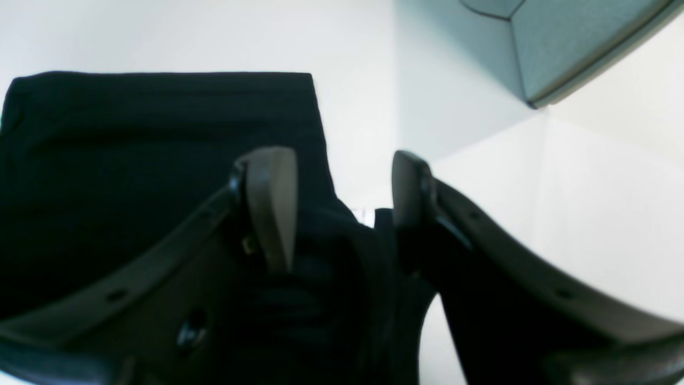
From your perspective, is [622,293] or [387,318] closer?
[387,318]

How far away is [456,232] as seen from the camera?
0.248ft

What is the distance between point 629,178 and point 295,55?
1.075 feet

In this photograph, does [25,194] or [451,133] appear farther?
[451,133]

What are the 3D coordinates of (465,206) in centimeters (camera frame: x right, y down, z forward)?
(3.4, 0.4, 8.1)

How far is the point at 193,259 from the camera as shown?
2.71 inches

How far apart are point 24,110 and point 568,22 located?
15.14 inches

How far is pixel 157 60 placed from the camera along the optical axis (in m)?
0.202

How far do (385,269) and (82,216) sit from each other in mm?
171

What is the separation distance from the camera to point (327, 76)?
0.231 m

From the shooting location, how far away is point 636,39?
0.629 ft

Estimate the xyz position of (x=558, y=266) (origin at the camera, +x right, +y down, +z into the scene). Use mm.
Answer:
(169, 57, 227)

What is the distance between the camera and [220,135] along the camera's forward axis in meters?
0.195

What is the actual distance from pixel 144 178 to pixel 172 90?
6.5cm

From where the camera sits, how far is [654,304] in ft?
0.778

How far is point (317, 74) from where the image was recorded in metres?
0.230

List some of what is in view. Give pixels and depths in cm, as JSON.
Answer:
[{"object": "T-shirt", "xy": [133, 161], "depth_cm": 17.6}]
